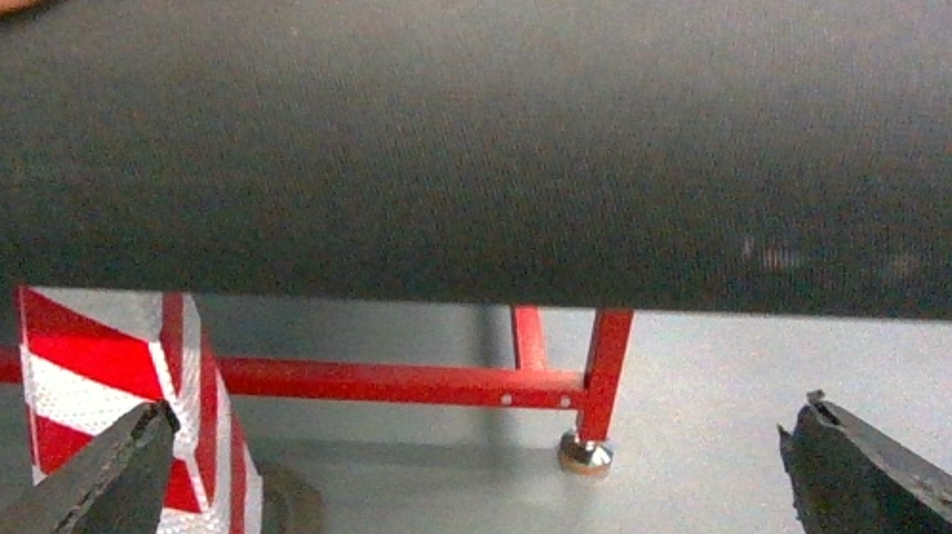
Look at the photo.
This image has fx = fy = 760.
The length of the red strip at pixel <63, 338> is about 0.12 m.
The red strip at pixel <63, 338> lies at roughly 0.64 m from the camera.
